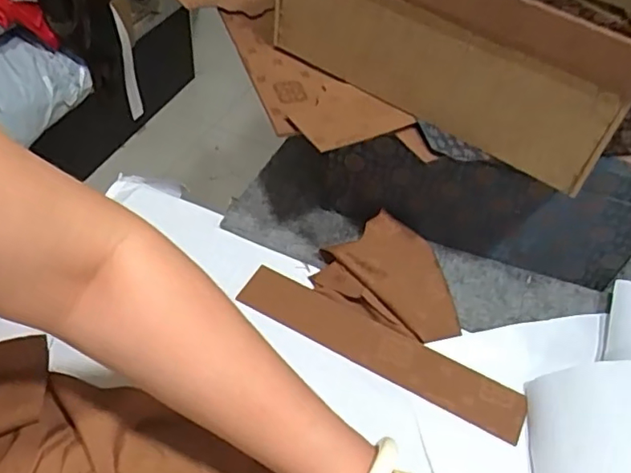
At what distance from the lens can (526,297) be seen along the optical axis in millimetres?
667

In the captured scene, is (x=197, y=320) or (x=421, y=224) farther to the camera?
(x=421, y=224)

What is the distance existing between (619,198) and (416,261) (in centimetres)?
22.5

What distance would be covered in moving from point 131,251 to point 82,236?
1.19 inches

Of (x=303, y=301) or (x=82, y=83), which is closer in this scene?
(x=303, y=301)

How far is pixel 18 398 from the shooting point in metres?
0.425

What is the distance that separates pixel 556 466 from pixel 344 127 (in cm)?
38.0

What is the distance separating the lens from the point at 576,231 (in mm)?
640

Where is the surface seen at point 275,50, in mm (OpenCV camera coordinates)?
(-45, -211, 637)

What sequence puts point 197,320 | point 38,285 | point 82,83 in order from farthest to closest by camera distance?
point 82,83, point 197,320, point 38,285

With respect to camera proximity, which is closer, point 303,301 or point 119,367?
point 119,367

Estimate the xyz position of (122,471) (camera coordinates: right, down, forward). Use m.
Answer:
(-0.146, 0.178, 0.424)

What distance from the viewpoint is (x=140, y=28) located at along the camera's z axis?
203.3 centimetres

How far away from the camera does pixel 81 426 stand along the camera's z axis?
0.427 metres

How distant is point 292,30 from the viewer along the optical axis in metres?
0.613

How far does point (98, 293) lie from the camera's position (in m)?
0.312

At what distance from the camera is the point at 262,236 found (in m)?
0.701

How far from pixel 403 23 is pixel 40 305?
401 millimetres

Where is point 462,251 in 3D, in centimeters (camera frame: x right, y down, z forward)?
(18.4, 1.9, 70.5)

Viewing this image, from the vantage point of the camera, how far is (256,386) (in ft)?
1.125

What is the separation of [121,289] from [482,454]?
41.0 centimetres

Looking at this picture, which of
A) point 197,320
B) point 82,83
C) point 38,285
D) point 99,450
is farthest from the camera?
point 82,83

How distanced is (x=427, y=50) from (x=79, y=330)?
15.51 inches
